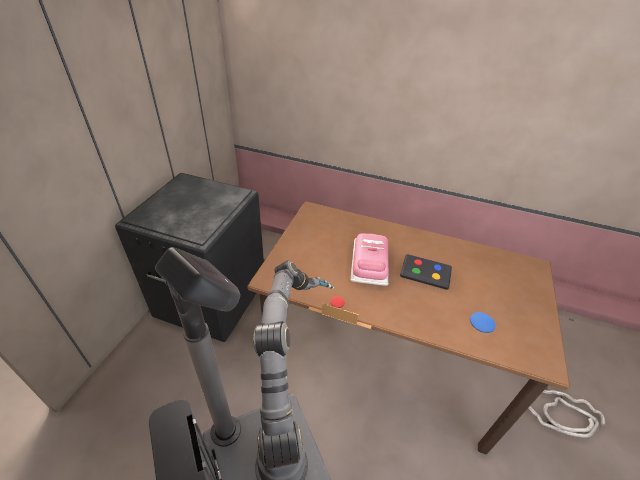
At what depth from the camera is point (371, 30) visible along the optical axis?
7.122 ft

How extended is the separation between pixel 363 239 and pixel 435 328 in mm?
520

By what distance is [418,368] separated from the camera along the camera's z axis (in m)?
2.256

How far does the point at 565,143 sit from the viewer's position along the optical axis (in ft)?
7.184

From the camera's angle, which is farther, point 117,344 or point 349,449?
point 117,344

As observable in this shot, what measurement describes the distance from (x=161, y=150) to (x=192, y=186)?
0.946ft

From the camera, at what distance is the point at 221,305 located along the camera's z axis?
0.702 m

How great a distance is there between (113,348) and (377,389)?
1594mm

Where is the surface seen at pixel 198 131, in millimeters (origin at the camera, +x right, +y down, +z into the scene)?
(-816, -729, 2522)

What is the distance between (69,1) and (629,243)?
328.7 centimetres

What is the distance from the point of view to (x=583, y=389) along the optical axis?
2198 millimetres

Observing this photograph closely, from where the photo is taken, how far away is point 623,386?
2223mm

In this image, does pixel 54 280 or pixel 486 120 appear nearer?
pixel 54 280

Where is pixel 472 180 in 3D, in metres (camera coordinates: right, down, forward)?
(1.024, -0.400, 2.521)

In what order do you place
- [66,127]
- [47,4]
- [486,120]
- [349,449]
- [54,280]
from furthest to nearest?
[486,120] > [349,449] > [54,280] > [66,127] > [47,4]

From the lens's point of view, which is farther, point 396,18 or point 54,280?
point 396,18

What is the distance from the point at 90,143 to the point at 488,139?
219.9cm

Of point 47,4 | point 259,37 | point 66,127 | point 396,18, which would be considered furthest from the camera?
point 259,37

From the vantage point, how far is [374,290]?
165.5 cm

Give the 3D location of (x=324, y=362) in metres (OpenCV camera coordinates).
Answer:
(0.027, 0.738, 2.261)

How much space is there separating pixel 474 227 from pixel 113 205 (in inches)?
92.28

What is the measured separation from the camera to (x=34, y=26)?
1405 mm

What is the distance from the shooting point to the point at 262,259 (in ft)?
8.419
